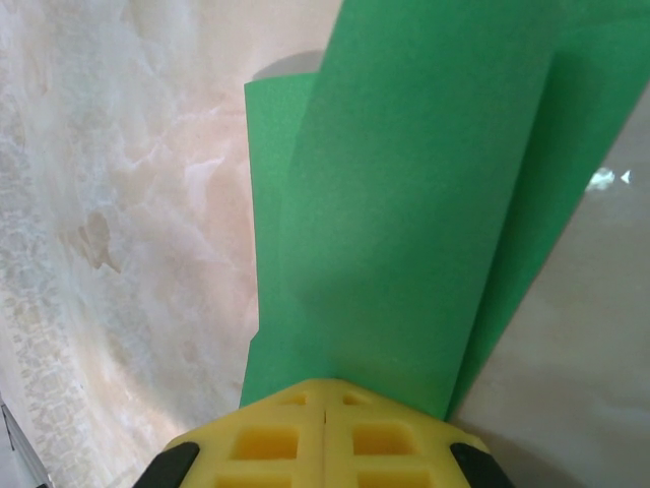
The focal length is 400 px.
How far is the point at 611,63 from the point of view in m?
0.05

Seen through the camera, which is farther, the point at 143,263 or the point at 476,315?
the point at 143,263

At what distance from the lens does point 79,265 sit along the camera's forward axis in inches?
8.01

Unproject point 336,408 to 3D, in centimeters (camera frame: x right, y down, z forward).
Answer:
(0.2, 3.0, 7.5)

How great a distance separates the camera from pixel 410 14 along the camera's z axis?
0.06m

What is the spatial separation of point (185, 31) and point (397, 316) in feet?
0.30

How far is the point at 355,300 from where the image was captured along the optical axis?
81mm

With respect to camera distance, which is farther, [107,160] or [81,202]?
[81,202]

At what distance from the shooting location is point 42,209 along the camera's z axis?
22.9 cm

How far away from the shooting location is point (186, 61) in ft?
0.35

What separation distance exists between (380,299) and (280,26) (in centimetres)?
6.0

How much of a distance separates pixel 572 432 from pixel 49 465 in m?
0.51

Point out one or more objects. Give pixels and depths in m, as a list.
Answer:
- marble-look table [123, 224]: 0.156 m

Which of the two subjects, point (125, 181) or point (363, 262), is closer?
point (363, 262)

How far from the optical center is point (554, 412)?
2.45 inches

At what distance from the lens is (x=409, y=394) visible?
78 millimetres

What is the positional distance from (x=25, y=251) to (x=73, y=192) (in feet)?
0.43

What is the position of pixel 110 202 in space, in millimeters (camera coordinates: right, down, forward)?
(-87, -18, 160)
